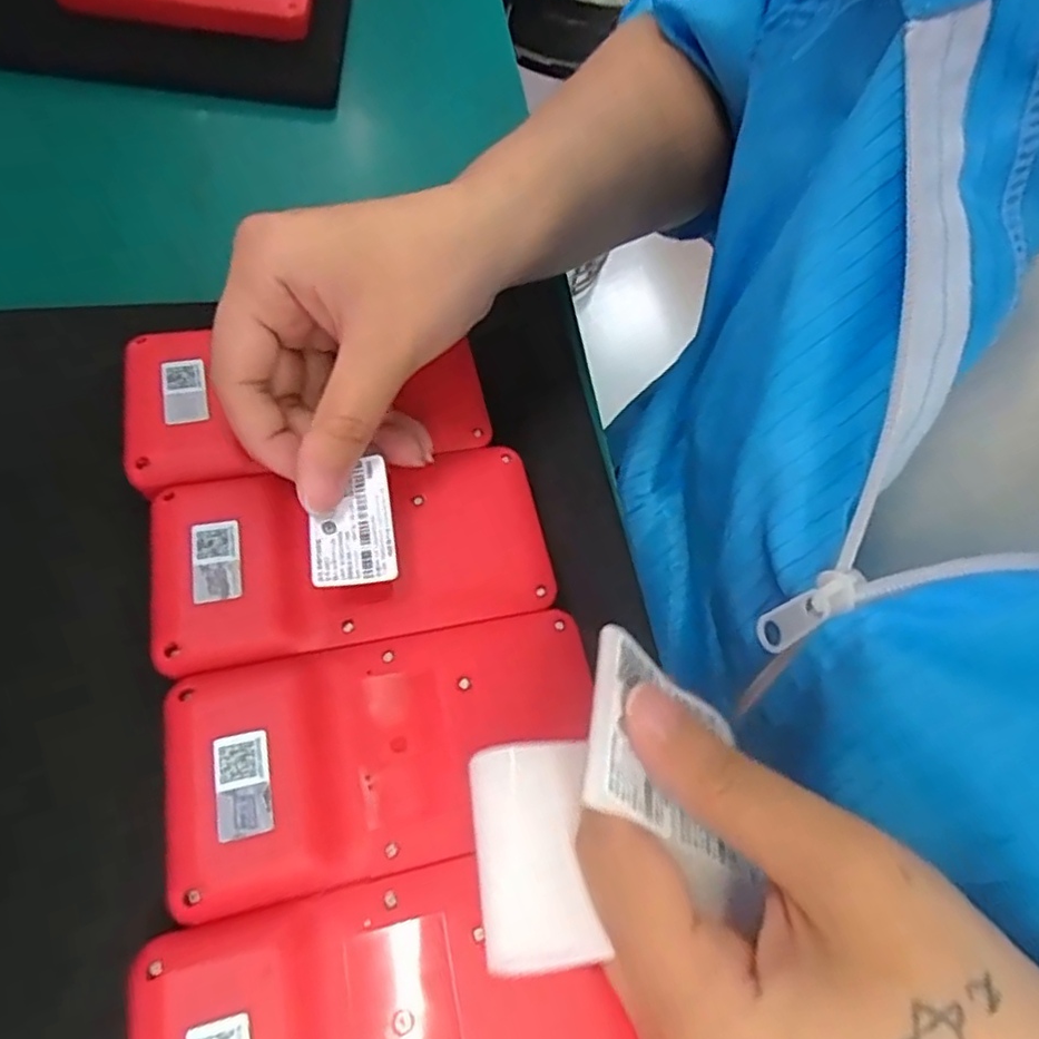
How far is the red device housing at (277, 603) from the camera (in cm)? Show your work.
Endpoints: (150, 587), (537, 516)
Real size ≈ 12.6 cm
Size in the image = √((537 − 150)² + (587 − 516)²) = 393 px
Focal length ≈ 730 px
Distance = focal length × real size / size in the image = 730 × 12.6 / 393 = 23.4 cm
